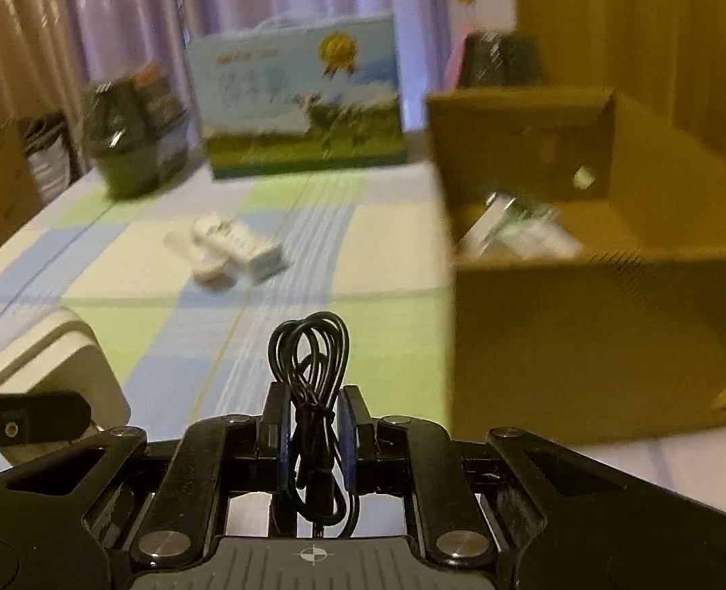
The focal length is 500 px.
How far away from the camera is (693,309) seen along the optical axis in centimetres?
21.3

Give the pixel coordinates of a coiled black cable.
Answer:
(310, 349)

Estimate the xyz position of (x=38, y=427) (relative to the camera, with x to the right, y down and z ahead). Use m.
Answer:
(-0.110, 0.047, 0.145)

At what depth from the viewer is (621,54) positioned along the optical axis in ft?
2.285

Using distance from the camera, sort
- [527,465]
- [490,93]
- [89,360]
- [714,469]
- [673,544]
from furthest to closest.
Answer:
[490,93], [714,469], [89,360], [527,465], [673,544]

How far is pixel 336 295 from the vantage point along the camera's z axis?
437 millimetres

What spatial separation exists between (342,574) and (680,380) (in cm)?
25.9

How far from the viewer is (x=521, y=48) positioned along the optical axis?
1.738 ft

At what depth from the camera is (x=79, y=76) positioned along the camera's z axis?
1.442m

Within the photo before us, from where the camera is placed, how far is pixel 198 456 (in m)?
0.078

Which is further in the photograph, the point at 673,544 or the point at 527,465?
the point at 527,465

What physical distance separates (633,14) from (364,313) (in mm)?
694

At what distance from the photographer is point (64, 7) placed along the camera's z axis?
1308 mm

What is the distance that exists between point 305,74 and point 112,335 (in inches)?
15.39

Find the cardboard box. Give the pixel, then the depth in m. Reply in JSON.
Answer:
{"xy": [606, 328], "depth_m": 0.224}

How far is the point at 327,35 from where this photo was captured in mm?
561

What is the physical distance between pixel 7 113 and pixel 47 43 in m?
0.413

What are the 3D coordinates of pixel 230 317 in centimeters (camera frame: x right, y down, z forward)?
(-11.2, 1.9, 42.5)

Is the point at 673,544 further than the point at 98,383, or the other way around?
the point at 98,383
